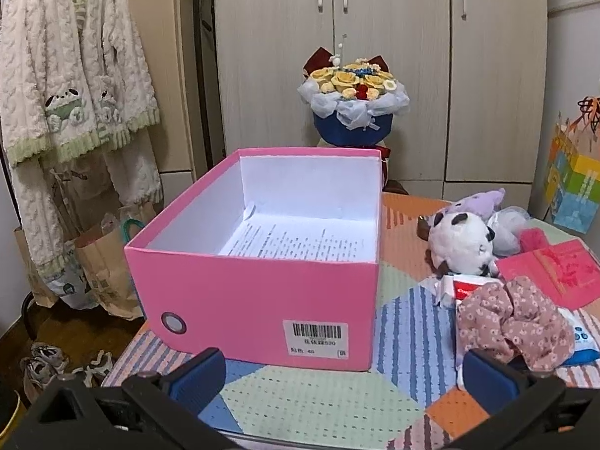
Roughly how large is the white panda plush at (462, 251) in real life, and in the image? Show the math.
Real size ≈ 6.8 cm
Edge pixels: (462, 273), (463, 212)
Apparent size = sqrt((463 - 462)^2 + (273 - 212)^2) = 61 px
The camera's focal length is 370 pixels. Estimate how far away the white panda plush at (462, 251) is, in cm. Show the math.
Distance from the camera = focal length * real size / apparent size = 370 * 6.8 / 61 = 41.2 cm
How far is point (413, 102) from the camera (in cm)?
105.8
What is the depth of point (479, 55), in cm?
97.2
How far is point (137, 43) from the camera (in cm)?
90.6
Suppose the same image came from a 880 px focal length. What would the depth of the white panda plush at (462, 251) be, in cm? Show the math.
Distance from the camera = focal length * real size / apparent size = 880 * 6.8 / 61 = 98.1 cm
